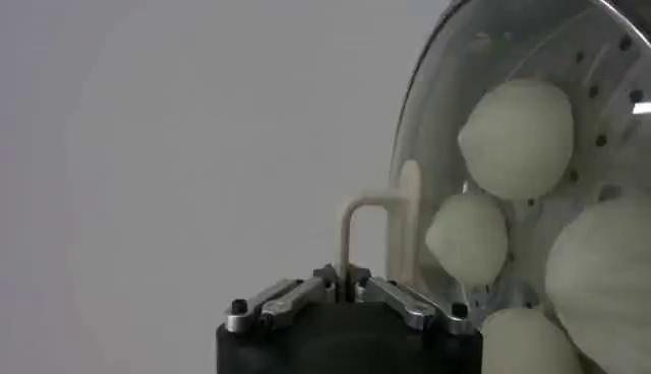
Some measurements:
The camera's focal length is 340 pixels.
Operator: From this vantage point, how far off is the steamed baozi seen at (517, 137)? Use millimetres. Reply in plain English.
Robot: Looking through the camera, the steamed baozi seen at (517, 137) is about 190 millimetres away.
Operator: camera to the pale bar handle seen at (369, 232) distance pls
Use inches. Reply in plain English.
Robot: The camera sees the pale bar handle seen at (369, 232) at a depth of 21 inches.
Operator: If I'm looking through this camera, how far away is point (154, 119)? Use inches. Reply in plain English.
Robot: The camera sees point (154, 119) at a depth of 18 inches.
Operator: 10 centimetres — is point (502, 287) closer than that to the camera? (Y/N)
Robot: N.
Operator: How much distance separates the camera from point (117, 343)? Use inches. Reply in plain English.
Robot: Point (117, 343) has a depth from the camera of 20 inches.
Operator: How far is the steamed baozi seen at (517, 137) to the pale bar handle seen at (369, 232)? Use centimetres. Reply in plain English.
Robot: Going straight from the steamed baozi seen at (517, 137) to the pale bar handle seen at (369, 232) covers 35 centimetres.
